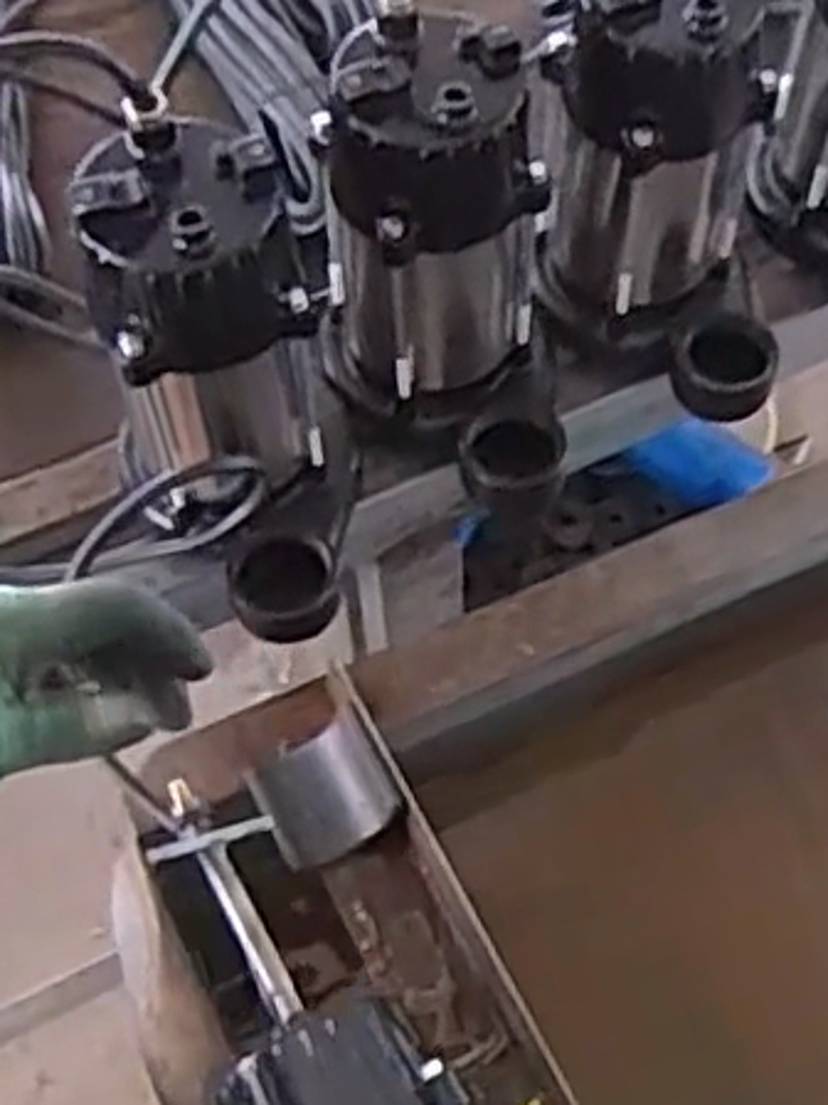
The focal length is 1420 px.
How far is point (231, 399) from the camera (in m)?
0.60
